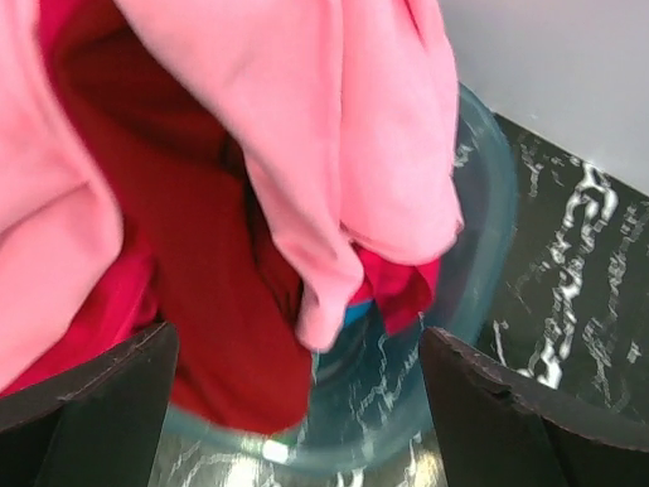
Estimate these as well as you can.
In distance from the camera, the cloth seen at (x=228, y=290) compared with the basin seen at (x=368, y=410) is closer.
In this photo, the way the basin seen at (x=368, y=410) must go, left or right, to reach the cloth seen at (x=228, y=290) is left.
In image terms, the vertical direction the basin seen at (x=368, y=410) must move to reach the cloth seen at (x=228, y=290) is up.
